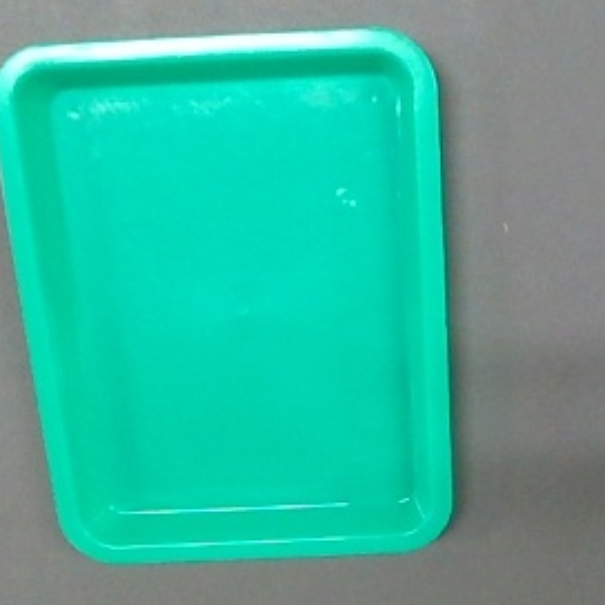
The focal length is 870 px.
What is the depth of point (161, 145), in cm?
53.6
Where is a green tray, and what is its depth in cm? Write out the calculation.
Position in the image: (223, 201)
Edges: (211, 39), (235, 556)
Span in the image = √((235 - 211)² + (556 - 39)²) = 518 px
Actual span ≈ 32.9 cm
Depth = focal length · actual span / span in the image = 870 · 32.9 / 518 = 55.3 cm
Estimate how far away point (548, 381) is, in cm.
58.0
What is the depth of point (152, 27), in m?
0.519
